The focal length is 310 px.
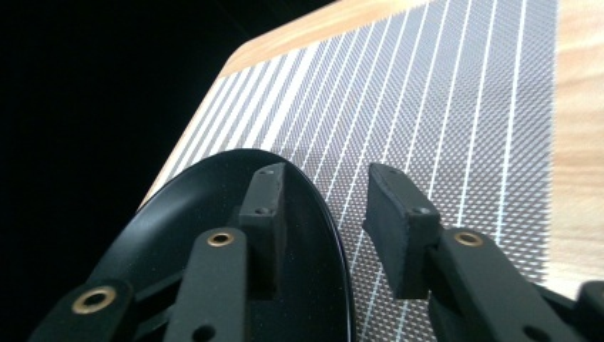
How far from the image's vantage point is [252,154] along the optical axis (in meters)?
0.18

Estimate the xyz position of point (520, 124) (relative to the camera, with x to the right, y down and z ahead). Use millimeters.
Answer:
(83, -17, 116)

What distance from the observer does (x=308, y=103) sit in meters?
0.21

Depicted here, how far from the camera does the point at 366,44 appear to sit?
20.7cm

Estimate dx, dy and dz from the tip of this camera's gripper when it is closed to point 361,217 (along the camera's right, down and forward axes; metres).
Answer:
(0.017, 0.014, 0.022)

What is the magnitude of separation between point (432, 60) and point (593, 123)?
0.258 ft

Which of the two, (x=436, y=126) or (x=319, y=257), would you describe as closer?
(x=319, y=257)

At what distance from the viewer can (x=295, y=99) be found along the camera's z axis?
0.23m

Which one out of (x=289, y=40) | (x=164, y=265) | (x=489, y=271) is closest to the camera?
(x=489, y=271)

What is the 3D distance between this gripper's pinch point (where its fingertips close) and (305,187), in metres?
0.02

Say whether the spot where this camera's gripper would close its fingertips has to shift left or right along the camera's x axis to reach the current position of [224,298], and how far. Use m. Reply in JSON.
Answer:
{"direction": "left", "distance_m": 0.021}

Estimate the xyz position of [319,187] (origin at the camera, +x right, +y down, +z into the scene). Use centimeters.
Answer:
(1.0, 0.9, 16.5)

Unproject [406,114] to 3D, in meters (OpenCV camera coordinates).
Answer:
(0.052, -0.028, 0.153)

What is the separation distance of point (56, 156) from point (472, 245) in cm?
92.9

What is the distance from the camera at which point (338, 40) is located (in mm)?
233

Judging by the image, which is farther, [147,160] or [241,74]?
[147,160]

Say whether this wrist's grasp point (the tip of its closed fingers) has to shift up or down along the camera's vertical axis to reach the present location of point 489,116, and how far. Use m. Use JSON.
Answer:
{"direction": "up", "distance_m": 0.029}

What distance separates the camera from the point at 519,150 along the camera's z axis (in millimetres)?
112

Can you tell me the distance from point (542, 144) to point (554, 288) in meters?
0.05

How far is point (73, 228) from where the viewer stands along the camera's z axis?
767 mm

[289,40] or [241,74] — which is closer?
[289,40]

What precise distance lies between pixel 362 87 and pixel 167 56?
0.92m

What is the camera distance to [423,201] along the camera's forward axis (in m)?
0.08

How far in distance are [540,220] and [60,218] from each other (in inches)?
36.87

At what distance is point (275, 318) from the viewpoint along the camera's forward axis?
0.393 feet

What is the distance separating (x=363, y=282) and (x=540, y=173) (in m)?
0.07

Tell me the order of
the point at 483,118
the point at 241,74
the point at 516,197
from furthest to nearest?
1. the point at 241,74
2. the point at 483,118
3. the point at 516,197
